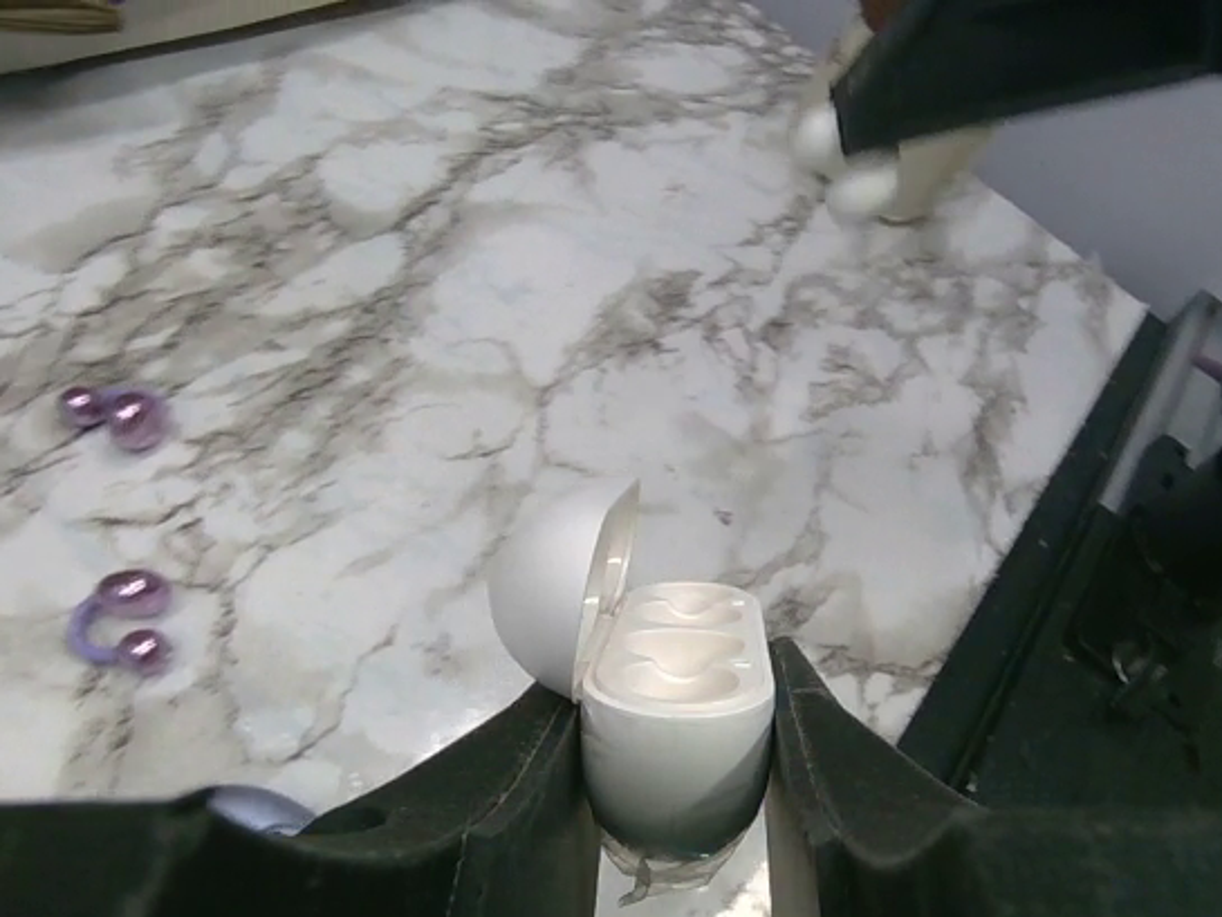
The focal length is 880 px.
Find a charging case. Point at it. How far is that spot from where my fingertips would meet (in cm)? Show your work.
Where the fingertips would meet: at (685, 659), depth ≈ 14.9 cm
Charging case: at (664, 662), depth ≈ 11.1 cm
Forward = object depth − fingertip depth = 11.1 − 14.9 = -3.8 cm
Right of the fingertips ≈ -0.1 cm
Down from the fingertips ≈ -0.4 cm
Total distance = √(forward² + right² + down²) = √((-3.8)² + (-0.1)² + (-0.4)²) = 3.8 cm
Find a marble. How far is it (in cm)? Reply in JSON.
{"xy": [440, 263], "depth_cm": 38.3}
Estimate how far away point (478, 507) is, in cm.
32.2
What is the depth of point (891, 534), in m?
0.397
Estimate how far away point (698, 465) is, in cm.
37.4
